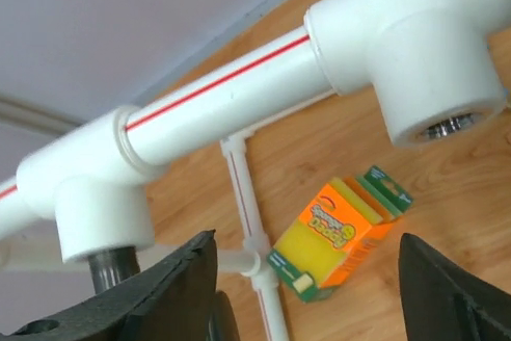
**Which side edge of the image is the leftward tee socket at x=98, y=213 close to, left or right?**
left

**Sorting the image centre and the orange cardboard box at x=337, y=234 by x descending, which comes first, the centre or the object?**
the object

